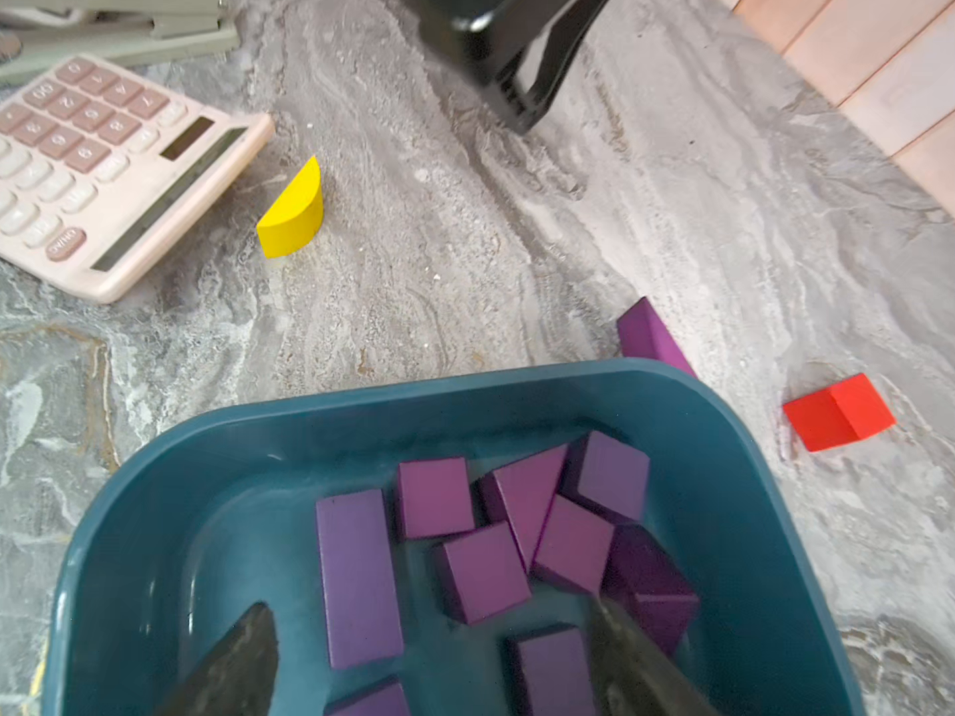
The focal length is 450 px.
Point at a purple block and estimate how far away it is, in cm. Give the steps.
Location: (362, 610)
Endpoints: (322, 584), (393, 574)
Span in the image = sqrt((393 - 322)^2 + (584 - 574)^2) = 72 px
Physical span: about 2.8 cm
Depth = focal length * physical span / span in the image = 450 * 2.8 / 72 = 17.5 cm
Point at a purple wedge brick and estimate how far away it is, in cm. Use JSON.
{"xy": [647, 586], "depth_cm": 19.1}
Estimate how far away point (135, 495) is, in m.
0.142
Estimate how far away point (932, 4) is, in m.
0.365
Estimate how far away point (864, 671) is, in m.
0.220
